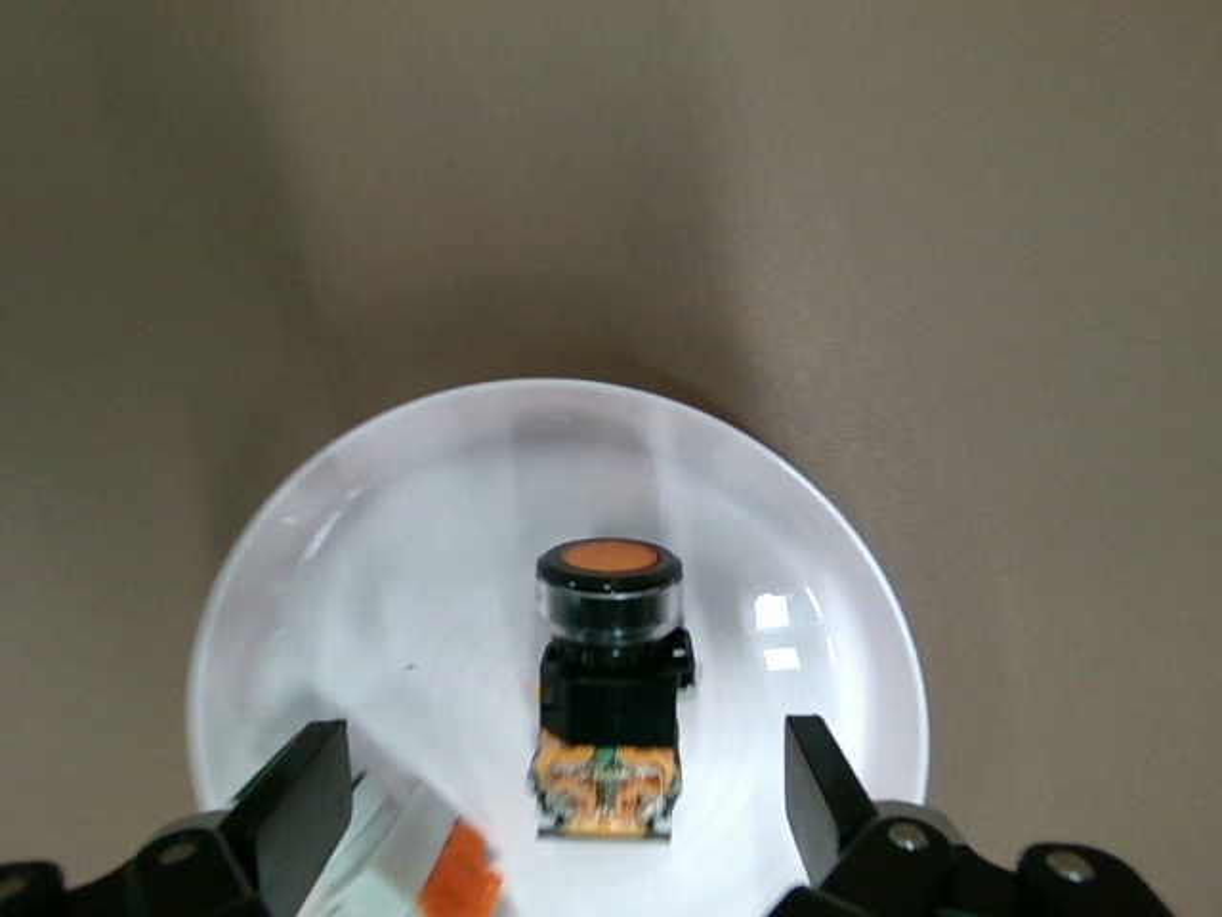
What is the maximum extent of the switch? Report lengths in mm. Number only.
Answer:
71
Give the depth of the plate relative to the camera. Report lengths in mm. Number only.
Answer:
183
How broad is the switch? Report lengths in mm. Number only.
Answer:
32
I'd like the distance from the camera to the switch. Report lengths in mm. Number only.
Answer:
167
